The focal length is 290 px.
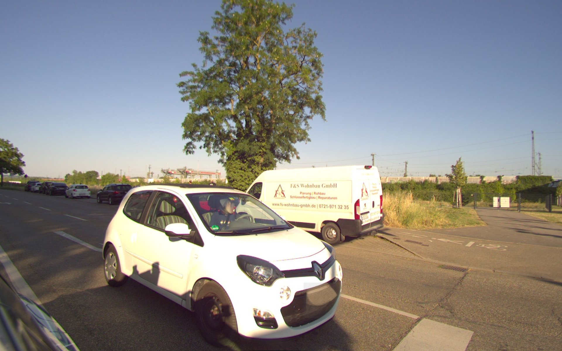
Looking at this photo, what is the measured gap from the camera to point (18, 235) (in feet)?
26.4

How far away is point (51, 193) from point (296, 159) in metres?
32.0

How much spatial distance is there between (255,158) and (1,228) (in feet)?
46.9

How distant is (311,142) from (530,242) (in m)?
14.4

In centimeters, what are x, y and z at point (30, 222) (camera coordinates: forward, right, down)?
(1071, -902, 172)

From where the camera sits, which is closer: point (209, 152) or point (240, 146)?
point (240, 146)

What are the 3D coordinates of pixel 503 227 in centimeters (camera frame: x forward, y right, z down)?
(1401, 1088, 245)

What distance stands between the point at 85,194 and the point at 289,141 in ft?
76.1

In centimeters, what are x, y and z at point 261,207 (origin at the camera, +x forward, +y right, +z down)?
(401, -21, 44)

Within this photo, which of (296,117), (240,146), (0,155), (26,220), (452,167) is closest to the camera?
(26,220)

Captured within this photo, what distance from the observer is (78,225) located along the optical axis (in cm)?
1056

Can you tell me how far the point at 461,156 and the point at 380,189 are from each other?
28.9 metres

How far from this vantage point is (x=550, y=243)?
31.6 feet

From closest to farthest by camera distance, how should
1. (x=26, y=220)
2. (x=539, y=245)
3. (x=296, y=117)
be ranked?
(x=539, y=245), (x=26, y=220), (x=296, y=117)

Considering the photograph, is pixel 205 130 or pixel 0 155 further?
pixel 0 155

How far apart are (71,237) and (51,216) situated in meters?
7.32

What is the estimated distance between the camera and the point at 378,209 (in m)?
9.79

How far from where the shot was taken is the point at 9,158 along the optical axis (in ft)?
222

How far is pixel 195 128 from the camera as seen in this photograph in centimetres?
2110

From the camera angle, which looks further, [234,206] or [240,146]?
[240,146]

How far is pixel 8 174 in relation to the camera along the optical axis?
2299 inches

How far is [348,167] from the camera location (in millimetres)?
8972

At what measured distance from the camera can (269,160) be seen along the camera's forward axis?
21.0m
